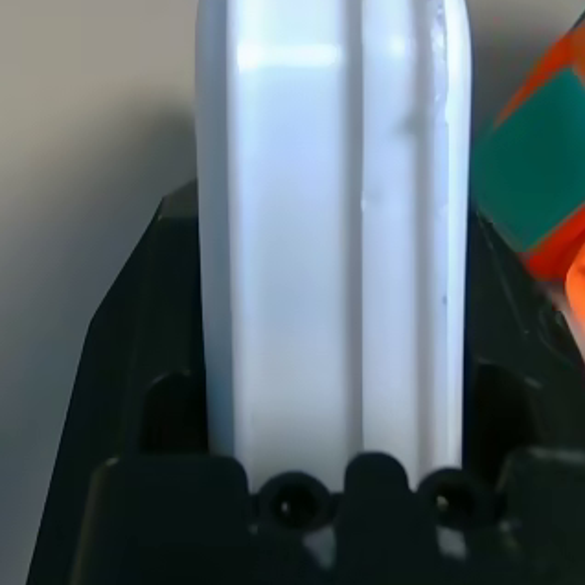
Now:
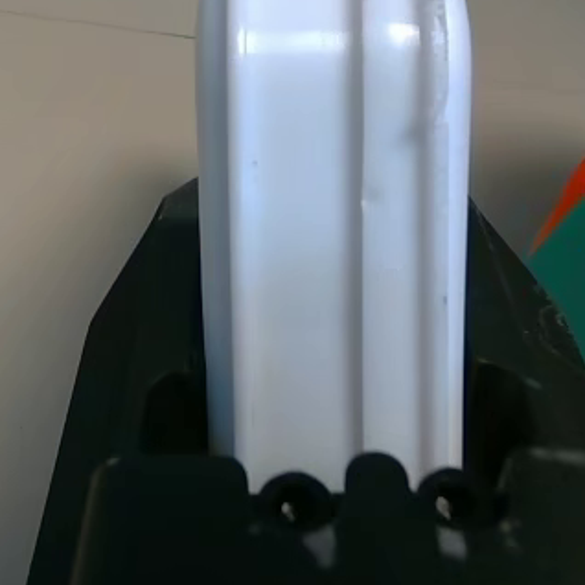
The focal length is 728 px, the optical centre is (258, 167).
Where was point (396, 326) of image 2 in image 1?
moved
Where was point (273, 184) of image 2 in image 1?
moved
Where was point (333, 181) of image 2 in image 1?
moved
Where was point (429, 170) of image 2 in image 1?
moved
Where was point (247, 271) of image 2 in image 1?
moved
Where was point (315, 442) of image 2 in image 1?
moved
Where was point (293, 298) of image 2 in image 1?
moved
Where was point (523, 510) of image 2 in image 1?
on the gripper
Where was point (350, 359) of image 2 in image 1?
moved
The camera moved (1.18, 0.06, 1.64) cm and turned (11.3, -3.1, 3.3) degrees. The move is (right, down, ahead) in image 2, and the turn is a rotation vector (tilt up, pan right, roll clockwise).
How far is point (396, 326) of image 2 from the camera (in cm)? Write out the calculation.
Match in image 1: it moved, so can't triangulate
Estimated depth ~ 7.5 cm
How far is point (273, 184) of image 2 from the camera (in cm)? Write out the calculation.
Match in image 1: it moved, so can't triangulate
Estimated depth ~ 7.6 cm
